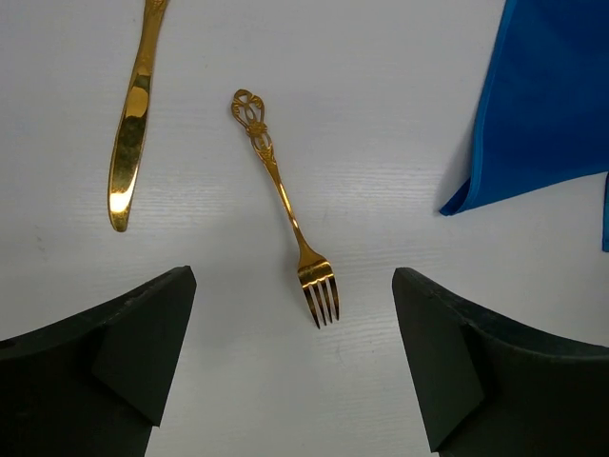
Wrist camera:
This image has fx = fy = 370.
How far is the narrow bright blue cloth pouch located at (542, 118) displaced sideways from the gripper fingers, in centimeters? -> Estimate: 22.5 cm right.
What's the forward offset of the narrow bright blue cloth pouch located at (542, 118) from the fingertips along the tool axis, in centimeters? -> Roughly 21.5 cm ahead of the tips.
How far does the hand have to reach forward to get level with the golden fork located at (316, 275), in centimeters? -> Looks like 7.3 cm.
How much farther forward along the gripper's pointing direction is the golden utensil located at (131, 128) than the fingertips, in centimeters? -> 15.0 cm more.
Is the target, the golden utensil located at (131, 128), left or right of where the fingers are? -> Left, judging by the image.
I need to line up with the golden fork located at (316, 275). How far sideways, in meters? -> 0.013 m right, more or less.
